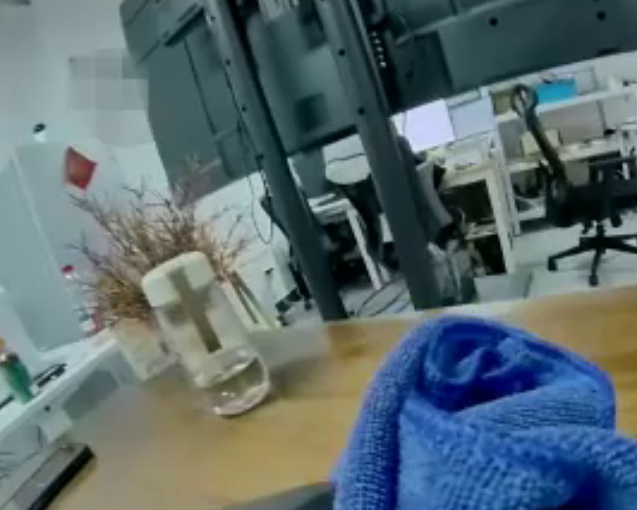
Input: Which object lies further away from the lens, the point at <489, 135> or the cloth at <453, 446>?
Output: The point at <489, 135>
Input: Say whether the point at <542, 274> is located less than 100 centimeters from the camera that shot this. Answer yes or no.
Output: No
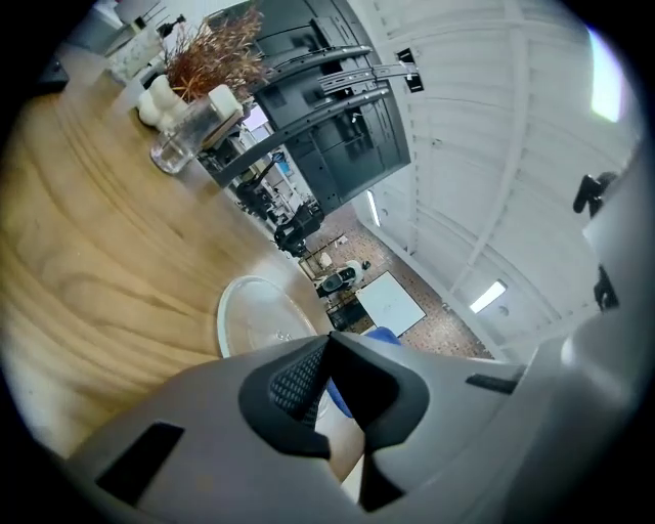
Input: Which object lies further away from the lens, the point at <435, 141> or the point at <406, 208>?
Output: The point at <406, 208>
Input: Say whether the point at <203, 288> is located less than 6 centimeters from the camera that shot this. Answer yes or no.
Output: No
